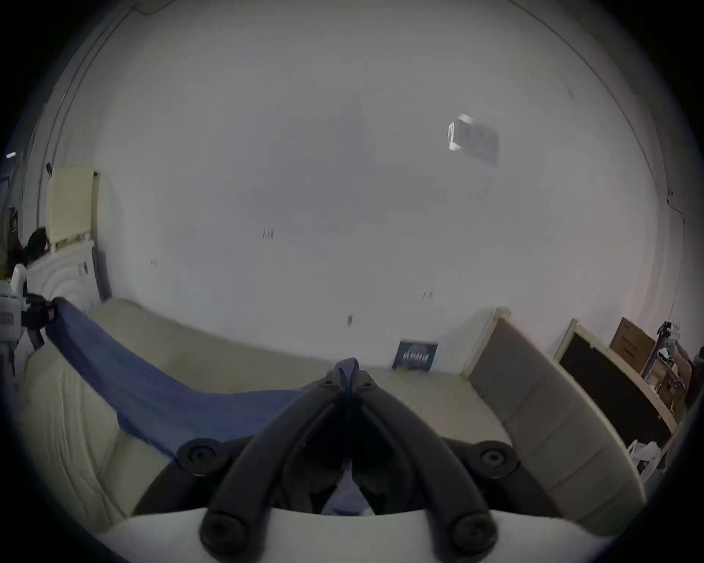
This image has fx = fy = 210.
3D dist the surface at x=239, y=194 to the surface at x=297, y=138: 11.0 in
depth order the surface at x=293, y=346 vs the surface at x=297, y=138 - farther: the surface at x=293, y=346
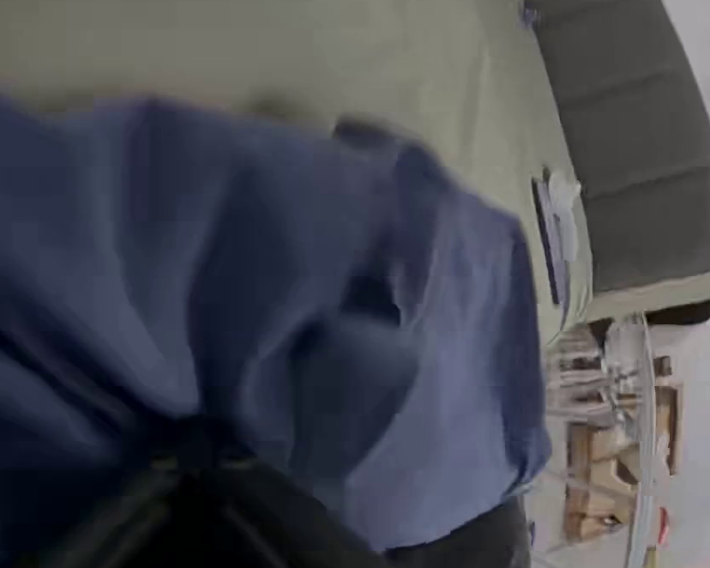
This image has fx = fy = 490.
3D dist the surface at x=483, y=28 to the surface at x=592, y=242: 17.3 in
depth order the surface at x=599, y=334 vs the surface at x=348, y=90 - farther: the surface at x=599, y=334
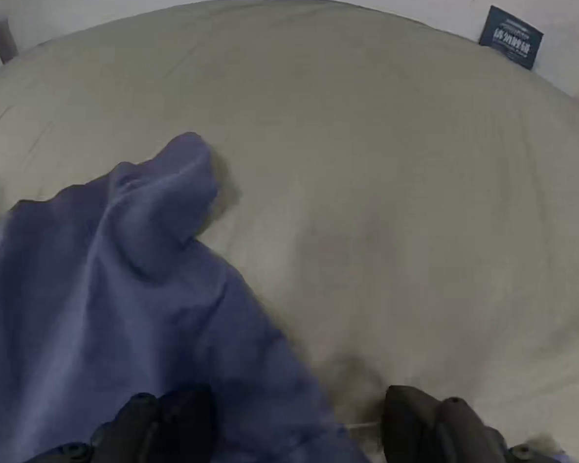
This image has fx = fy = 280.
3D dist the surface at x=417, y=333 to the surface at x=161, y=273: 4.9 in
depth order the surface at x=366, y=187 vs the surface at x=419, y=128 - farther: the surface at x=419, y=128
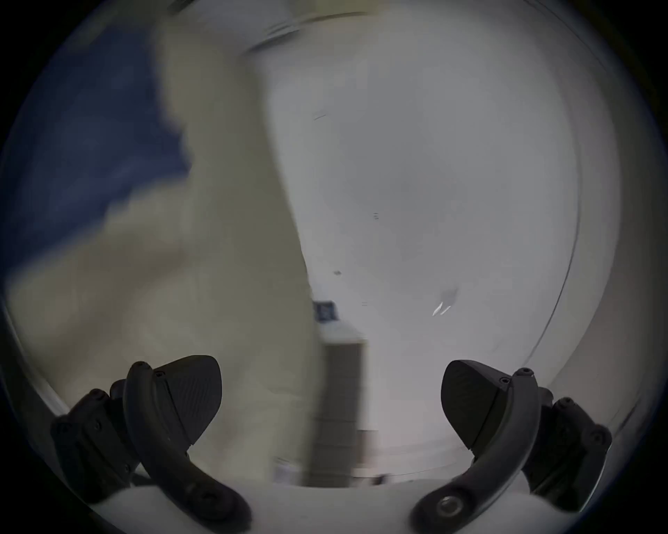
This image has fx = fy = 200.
3D dist the surface at x=319, y=426 to the surface at x=476, y=252: 56.4 in
depth order the surface at x=317, y=235 vs the surface at x=178, y=302 - farther: the surface at x=317, y=235
